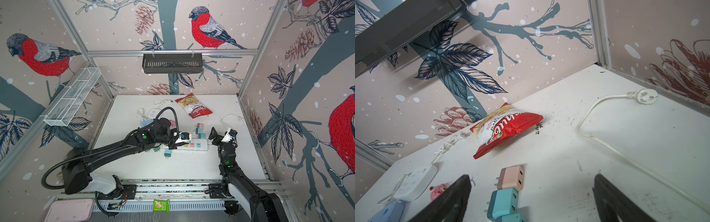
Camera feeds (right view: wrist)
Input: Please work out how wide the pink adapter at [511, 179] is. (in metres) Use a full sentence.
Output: The estimated width of the pink adapter at [511, 179] is 0.050 m.
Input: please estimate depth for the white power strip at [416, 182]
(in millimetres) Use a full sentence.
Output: The white power strip at [416, 182] lies at roughly 373 mm from the camera.
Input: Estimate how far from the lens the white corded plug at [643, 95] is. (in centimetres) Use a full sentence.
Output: The range from the camera to the white corded plug at [643, 95] is 26.4 cm.
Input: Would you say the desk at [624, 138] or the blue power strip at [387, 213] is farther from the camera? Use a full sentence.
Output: Of the desk at [624, 138] and the blue power strip at [387, 213], the one sitting further away is the blue power strip.
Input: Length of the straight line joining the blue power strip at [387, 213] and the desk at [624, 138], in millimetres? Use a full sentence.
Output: The Euclidean distance from the blue power strip at [387, 213] to the desk at [624, 138] measures 596 mm.
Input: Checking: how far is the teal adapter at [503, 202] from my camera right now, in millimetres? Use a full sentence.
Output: The camera sees the teal adapter at [503, 202] at a depth of 215 mm.
